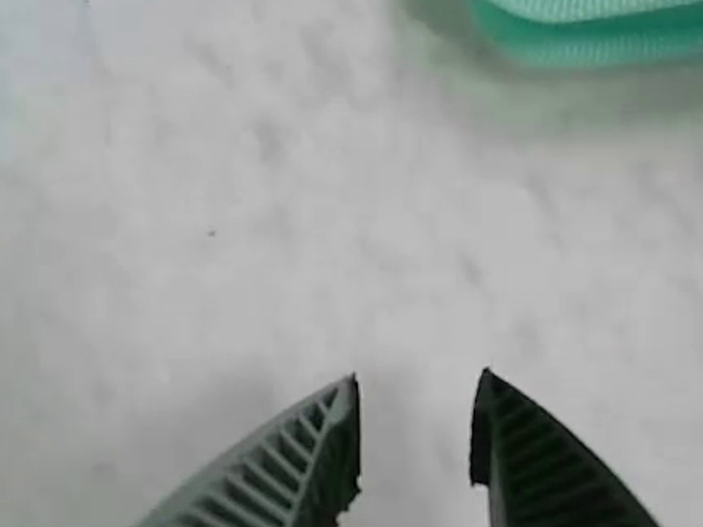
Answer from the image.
<question>What's the distance to the spot at (472, 287) from the camera position?
Options: 8 cm | 18 cm</question>
<answer>18 cm</answer>
<question>Which one is closer to the lens, the spot at (449, 41) or the spot at (506, 461), in this image?
Options: the spot at (506, 461) | the spot at (449, 41)</question>
<answer>the spot at (506, 461)</answer>
<question>Compute the depth of the spot at (467, 254) in camera coordinates.
Options: 6 cm | 30 cm | 11 cm | 18 cm</question>
<answer>18 cm</answer>
<question>Estimate the camera's range to the spot at (41, 47).
Options: 52 cm | 19 cm | 32 cm</question>
<answer>19 cm</answer>
<question>Say the depth of the spot at (646, 23).
Options: 124 cm | 16 cm | 63 cm | 32 cm</question>
<answer>16 cm</answer>
<question>From this vantage point, how far off is the spot at (519, 109)?
Options: 9 cm | 34 cm | 18 cm | 65 cm</question>
<answer>18 cm</answer>
<question>Estimate the true distance between the spot at (646, 23) and the spot at (472, 287).
Options: 7 cm | 3 cm | 5 cm | 2 cm</question>
<answer>7 cm</answer>
